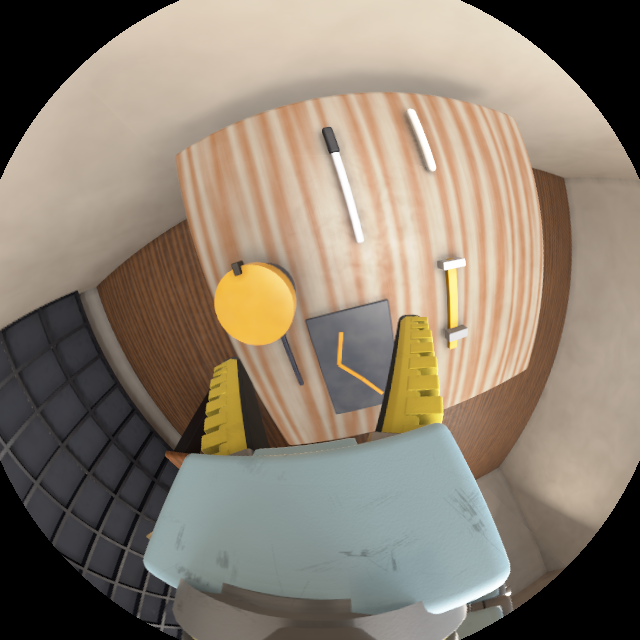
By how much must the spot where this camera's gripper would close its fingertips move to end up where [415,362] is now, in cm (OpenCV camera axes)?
(4.0, -0.6, -5.8)

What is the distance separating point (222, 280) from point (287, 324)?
0.112 m

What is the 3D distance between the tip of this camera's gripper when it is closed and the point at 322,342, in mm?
265

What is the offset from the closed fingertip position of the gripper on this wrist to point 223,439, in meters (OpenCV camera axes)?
(-0.037, 0.022, -0.072)

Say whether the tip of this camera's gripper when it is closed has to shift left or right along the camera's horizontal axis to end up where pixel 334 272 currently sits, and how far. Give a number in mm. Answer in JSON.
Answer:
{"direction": "right", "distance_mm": 25}

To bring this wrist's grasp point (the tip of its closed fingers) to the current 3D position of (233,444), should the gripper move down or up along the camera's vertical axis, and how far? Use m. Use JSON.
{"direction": "down", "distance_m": 0.022}

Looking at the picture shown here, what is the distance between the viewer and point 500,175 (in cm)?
26.4

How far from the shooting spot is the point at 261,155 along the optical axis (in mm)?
279

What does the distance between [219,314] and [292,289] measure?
0.115 m

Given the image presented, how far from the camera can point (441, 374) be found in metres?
0.448

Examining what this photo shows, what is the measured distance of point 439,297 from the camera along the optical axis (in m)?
0.376

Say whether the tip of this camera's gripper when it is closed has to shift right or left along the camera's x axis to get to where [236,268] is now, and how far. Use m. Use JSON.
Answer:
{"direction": "left", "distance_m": 0.109}

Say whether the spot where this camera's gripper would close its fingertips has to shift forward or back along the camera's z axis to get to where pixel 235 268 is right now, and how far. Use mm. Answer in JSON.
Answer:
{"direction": "forward", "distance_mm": 116}

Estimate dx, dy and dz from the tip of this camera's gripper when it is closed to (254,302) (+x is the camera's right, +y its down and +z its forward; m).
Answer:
(-0.090, -0.048, 0.140)

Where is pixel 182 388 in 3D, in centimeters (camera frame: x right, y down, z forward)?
(-113.9, 56.8, 142.3)

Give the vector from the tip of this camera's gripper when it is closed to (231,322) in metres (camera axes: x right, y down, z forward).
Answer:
(-0.129, -0.020, 0.151)

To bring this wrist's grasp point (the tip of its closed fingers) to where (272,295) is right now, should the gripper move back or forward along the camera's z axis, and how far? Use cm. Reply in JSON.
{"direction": "forward", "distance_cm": 13.6}

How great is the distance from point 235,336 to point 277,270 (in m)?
0.117

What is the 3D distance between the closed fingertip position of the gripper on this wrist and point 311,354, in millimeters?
287

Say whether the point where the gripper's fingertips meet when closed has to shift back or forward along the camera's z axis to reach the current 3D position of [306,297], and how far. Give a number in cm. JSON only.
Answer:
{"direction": "forward", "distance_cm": 23.9}
